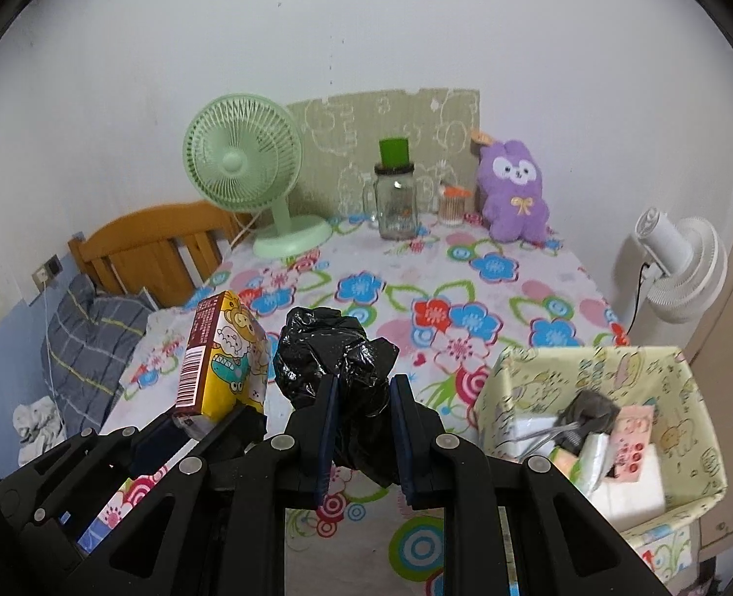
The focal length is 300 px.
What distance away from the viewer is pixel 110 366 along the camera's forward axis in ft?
2.090

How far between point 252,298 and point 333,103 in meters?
0.431

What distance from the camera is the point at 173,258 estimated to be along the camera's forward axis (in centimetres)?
79.3

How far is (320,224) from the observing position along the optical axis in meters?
0.620

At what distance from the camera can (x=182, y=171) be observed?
645mm

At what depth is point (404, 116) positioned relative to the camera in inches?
21.26

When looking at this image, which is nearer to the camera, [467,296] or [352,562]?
[352,562]

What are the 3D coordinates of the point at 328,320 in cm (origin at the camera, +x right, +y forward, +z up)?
(-2.0, 15.4, -1.2)

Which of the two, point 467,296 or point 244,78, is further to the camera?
point 244,78

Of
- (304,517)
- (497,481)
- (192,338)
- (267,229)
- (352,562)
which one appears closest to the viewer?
(497,481)

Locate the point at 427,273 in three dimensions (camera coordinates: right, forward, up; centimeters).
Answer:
(9.5, 46.2, 3.9)

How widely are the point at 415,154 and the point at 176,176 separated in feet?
2.045

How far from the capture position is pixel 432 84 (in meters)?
0.487

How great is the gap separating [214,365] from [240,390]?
0.018m

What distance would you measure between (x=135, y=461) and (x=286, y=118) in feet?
1.516

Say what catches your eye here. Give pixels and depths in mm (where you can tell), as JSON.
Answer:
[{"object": "glass jar", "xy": [398, 203]}, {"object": "crumpled black plastic bag", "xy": [332, 360], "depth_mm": 126}, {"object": "small swab holder", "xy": [452, 208], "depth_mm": 567}, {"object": "green desk fan", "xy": [248, 169], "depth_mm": 420}, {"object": "pale yellow patterned box", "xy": [679, 379]}, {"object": "purple plush toy", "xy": [513, 193], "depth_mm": 484}]

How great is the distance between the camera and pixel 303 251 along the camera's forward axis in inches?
22.46

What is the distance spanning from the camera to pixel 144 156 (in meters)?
0.616
